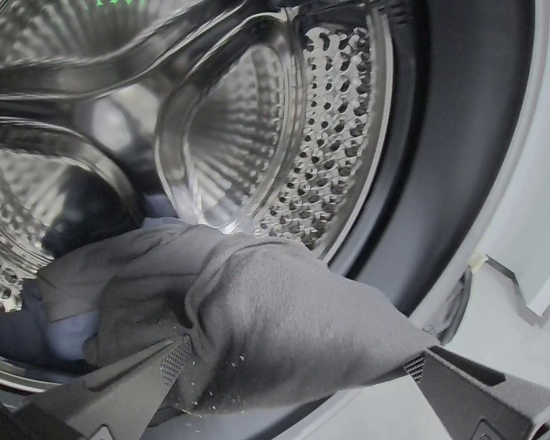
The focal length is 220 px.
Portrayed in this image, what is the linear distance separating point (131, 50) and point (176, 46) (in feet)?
0.16

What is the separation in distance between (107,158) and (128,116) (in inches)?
2.14

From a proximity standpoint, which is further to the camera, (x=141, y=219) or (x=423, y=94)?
(x=141, y=219)

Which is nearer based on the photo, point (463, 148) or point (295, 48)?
point (463, 148)

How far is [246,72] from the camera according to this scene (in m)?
0.28

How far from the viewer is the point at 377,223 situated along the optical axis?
0.13m

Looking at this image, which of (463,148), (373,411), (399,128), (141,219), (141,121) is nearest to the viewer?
(463,148)

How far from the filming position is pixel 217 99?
267 millimetres

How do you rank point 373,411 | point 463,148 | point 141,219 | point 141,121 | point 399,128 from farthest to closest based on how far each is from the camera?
point 373,411 → point 141,219 → point 141,121 → point 399,128 → point 463,148

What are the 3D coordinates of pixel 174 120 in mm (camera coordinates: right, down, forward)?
(-121, -118, 237)

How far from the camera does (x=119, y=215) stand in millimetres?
268

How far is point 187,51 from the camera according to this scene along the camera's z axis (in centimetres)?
20.4

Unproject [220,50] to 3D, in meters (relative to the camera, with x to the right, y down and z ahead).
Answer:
(-0.069, -0.209, 0.227)

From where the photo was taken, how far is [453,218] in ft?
0.30

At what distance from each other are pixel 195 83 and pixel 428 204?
0.27m

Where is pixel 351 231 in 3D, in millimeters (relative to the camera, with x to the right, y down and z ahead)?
(55, 8, 152)

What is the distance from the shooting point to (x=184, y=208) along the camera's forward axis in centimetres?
29.9

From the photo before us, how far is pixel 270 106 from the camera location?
0.33 metres

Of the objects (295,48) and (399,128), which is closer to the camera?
(399,128)

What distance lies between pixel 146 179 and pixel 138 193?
23 mm

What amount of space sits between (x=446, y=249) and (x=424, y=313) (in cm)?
4.3

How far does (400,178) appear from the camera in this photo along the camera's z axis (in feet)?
0.39

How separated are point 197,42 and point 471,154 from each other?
283 mm
